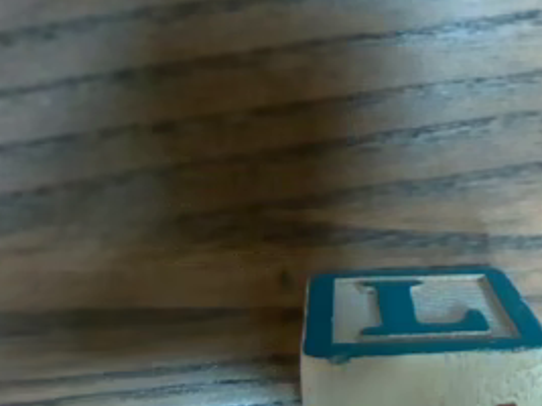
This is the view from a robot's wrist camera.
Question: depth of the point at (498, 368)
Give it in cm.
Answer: 7 cm

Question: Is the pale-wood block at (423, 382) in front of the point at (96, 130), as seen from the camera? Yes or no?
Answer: yes

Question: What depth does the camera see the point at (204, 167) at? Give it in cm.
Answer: 10 cm

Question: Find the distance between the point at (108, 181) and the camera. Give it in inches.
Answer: 4 in

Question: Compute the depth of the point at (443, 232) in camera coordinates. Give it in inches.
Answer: 4 in

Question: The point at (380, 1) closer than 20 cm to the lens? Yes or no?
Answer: yes

